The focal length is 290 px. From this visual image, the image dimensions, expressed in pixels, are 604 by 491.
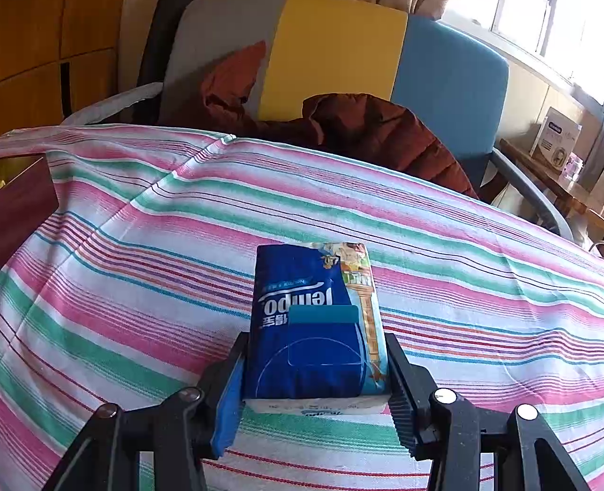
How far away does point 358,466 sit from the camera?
0.095 meters

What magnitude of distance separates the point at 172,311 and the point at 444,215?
28.2 cm

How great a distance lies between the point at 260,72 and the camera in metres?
0.762

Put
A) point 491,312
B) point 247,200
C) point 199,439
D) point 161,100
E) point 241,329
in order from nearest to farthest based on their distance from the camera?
point 199,439 → point 241,329 → point 491,312 → point 247,200 → point 161,100

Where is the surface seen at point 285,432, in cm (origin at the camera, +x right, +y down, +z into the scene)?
(-0.8, 7.9, 10.4)

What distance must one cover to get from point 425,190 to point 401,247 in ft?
0.464

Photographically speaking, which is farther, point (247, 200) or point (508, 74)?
point (508, 74)

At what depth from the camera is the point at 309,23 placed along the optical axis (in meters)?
0.682

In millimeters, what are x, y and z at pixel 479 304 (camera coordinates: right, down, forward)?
(139, 45, 193)

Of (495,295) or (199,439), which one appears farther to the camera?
(495,295)

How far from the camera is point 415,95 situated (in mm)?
726

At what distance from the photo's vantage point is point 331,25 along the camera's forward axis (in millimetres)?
677

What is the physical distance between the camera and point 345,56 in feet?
2.329

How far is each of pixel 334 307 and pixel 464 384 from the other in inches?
4.10

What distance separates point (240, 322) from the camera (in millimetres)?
146

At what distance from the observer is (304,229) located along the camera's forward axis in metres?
0.222

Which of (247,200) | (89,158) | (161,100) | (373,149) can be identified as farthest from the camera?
(161,100)

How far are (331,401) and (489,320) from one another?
162mm

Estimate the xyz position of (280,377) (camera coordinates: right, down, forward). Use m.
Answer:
(-0.008, 0.044, 0.090)

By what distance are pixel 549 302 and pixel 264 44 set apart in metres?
0.900

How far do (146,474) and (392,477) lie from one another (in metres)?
0.105

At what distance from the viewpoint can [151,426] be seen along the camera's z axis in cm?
6.2

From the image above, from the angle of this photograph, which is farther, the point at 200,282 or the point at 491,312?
the point at 491,312
